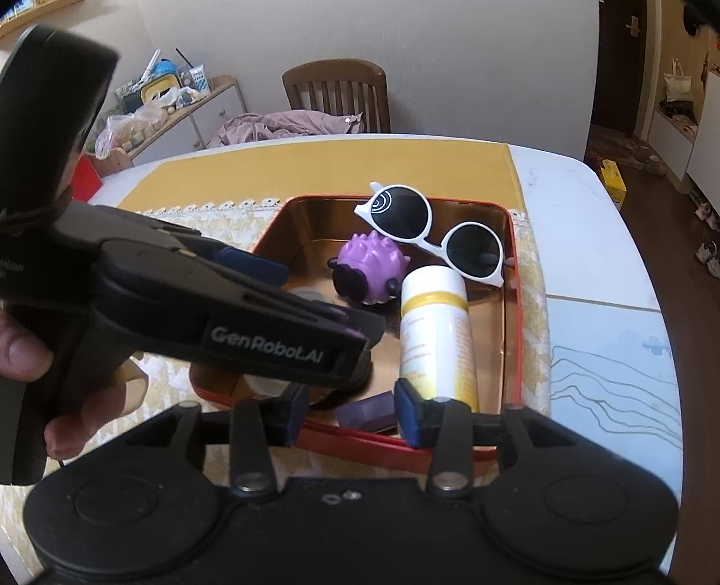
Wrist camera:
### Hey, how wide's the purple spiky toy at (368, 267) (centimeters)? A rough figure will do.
around 5 centimeters

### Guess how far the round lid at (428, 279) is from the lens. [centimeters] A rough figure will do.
around 21 centimeters

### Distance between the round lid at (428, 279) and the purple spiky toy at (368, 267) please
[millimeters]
around 43 millimeters

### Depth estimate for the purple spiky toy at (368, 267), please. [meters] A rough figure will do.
around 0.23 meters

